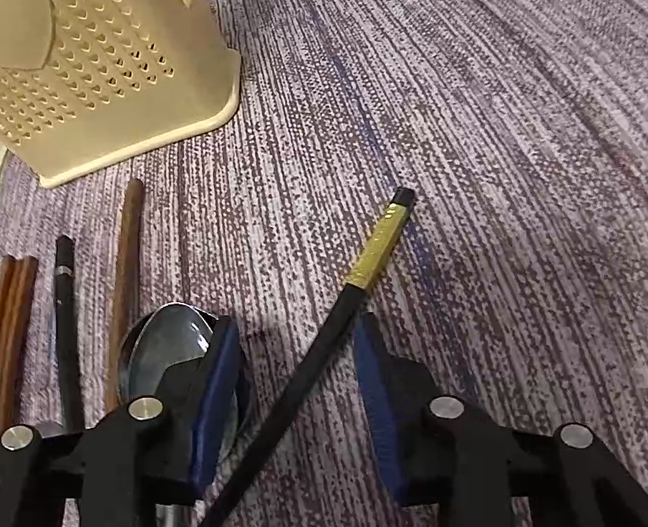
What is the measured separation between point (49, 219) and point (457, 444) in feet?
0.745

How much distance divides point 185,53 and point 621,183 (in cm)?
17.9

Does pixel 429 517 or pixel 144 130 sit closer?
pixel 429 517

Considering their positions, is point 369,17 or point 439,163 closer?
point 439,163

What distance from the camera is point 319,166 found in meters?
0.168

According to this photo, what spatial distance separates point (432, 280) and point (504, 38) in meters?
0.123

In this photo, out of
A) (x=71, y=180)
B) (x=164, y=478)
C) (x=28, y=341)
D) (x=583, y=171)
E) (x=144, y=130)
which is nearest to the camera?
(x=164, y=478)

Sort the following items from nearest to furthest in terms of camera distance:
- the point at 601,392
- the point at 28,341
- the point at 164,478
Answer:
1. the point at 164,478
2. the point at 601,392
3. the point at 28,341

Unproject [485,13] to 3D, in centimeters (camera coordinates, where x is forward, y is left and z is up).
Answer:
(18.2, -8.2, 12.1)

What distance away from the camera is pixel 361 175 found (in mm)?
161

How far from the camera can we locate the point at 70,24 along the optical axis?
136 mm

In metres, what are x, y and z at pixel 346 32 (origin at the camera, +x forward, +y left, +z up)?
(0.203, -0.013, 0.117)

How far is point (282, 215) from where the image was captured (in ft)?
0.536

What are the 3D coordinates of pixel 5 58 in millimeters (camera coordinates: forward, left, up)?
(140, 140, 86)

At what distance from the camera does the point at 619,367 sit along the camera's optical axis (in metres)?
0.105

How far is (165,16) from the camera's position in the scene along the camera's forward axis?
0.146m

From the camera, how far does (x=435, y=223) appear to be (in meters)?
0.144

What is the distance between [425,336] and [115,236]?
5.54 inches

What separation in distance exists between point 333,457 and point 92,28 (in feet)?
0.589

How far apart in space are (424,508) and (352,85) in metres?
0.168

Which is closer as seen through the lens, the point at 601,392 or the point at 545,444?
the point at 545,444

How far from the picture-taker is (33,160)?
0.671ft

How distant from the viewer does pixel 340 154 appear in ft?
0.554
